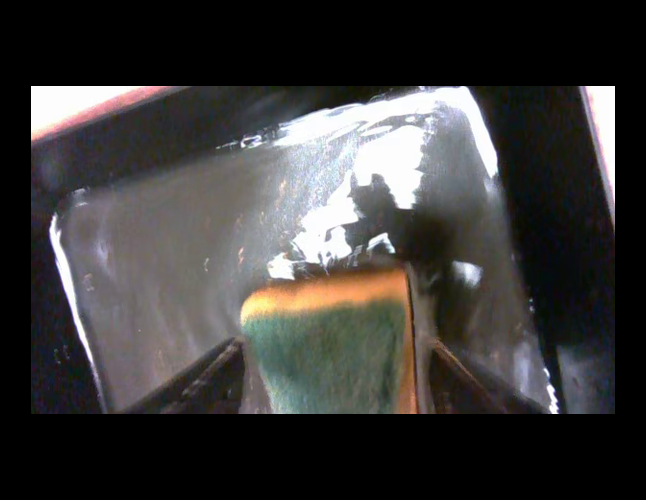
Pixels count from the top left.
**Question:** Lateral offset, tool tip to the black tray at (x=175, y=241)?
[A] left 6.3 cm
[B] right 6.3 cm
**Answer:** [A] left 6.3 cm

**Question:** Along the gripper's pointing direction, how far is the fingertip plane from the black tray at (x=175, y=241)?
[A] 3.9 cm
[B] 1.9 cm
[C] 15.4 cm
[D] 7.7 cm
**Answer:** [A] 3.9 cm

